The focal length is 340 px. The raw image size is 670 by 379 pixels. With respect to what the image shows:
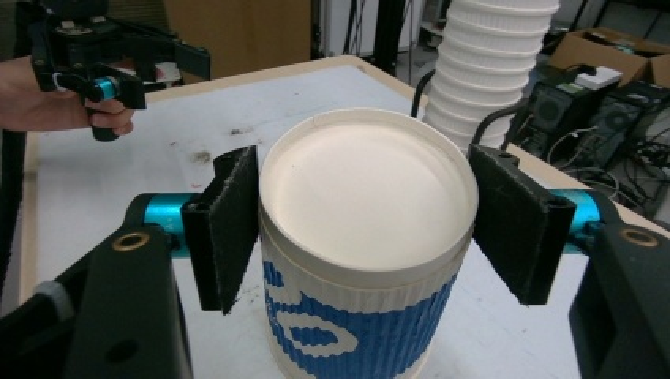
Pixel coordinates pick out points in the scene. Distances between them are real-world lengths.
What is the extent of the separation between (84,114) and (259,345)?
275mm

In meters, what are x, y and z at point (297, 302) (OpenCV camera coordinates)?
(-0.010, 0.030, 0.090)

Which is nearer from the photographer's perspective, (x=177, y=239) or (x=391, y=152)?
(x=177, y=239)

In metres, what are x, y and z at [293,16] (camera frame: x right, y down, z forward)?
(-0.229, -0.939, 1.865)

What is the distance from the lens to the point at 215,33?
1.75m

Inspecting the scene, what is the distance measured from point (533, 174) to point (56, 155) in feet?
1.92

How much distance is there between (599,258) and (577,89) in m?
1.61

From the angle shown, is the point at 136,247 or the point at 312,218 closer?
the point at 136,247

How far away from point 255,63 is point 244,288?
6.071 feet

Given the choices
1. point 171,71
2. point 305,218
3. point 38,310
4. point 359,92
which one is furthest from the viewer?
point 359,92

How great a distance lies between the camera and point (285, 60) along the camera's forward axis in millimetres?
1991

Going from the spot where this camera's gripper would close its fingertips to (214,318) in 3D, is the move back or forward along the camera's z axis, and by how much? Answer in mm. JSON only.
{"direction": "forward", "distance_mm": 151}

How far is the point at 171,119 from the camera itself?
48.6 centimetres

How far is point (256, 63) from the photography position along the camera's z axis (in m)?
1.92

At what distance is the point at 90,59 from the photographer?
0.925ft

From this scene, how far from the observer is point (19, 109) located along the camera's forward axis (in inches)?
11.76

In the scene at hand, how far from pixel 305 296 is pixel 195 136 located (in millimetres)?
420

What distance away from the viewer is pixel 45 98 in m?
0.30

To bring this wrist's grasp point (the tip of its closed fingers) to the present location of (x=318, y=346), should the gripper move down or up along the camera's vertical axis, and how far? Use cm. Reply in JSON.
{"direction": "down", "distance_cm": 3.8}

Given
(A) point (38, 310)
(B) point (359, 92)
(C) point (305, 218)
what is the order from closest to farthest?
1. (A) point (38, 310)
2. (C) point (305, 218)
3. (B) point (359, 92)

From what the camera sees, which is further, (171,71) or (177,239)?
(171,71)

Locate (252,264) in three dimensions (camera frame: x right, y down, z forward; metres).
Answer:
(-0.073, 0.067, 0.302)

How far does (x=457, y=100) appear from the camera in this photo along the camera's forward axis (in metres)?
0.28

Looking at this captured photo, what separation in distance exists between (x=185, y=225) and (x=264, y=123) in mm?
430

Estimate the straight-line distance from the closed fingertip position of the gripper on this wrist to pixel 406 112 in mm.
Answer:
450

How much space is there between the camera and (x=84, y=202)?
1.153 ft

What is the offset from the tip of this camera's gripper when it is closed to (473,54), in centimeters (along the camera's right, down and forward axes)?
(9.6, -10.9, 14.7)
